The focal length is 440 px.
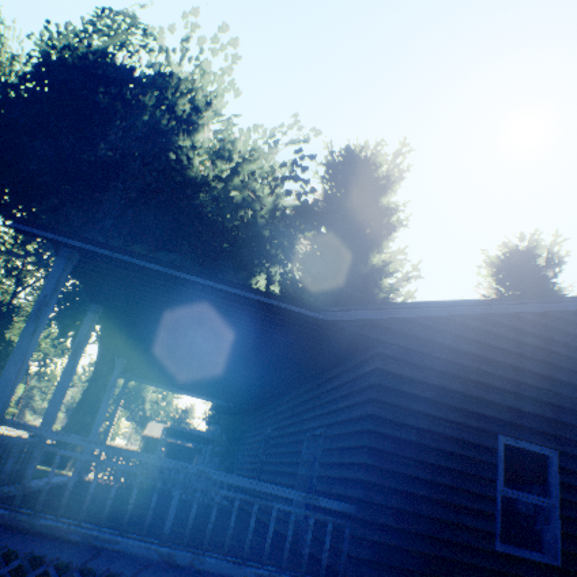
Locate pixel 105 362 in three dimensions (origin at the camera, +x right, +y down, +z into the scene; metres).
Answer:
(-12.92, 5.23, 29.97)

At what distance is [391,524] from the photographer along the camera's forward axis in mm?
5961

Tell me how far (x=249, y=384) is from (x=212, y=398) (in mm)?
4374

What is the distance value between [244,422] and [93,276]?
1350 centimetres

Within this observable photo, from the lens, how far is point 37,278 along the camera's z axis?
47.2 meters

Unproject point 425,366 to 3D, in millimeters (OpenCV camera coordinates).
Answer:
(2146, 1236, 6964)

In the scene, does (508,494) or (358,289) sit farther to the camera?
(358,289)

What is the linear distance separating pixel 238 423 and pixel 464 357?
39.9 feet

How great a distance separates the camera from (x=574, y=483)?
687 cm

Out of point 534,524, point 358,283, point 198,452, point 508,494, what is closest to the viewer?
point 508,494

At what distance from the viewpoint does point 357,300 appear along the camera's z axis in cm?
1920

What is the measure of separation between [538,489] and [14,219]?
17867 millimetres

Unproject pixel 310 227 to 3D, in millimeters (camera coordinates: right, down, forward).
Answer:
(1063, -2940, 21329)

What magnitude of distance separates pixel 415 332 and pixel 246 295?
290 cm

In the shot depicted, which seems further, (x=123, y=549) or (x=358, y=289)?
(x=358, y=289)

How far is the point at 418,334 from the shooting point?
715cm

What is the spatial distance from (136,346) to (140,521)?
4.73 metres

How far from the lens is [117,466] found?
5423 mm

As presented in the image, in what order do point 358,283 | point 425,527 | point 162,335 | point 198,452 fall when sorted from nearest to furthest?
point 425,527 → point 162,335 → point 358,283 → point 198,452

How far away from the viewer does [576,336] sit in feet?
26.0

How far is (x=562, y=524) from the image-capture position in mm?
6580

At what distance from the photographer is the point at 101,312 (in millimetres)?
8569
